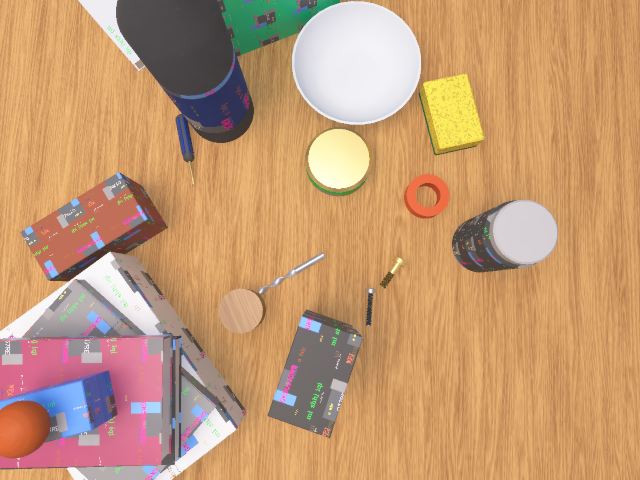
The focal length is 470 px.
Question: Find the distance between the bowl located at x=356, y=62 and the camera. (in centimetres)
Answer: The depth is 64.6 centimeters.

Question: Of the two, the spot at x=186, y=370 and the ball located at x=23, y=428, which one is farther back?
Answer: The spot at x=186, y=370, I'd say.

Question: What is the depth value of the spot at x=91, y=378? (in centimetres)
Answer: Somewhere near 41.8 centimeters.

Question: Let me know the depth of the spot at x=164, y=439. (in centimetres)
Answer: 46.2 centimeters or so.

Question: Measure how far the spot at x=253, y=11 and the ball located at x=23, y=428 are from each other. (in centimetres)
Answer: Around 48.8 centimeters, point to point.

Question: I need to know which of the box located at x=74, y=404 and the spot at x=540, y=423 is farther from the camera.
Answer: The spot at x=540, y=423 is further.

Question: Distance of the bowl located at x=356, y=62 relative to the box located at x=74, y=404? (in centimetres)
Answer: Close to 52.0 centimeters.

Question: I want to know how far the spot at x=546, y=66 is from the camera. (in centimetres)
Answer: I'd say 65.0 centimeters.

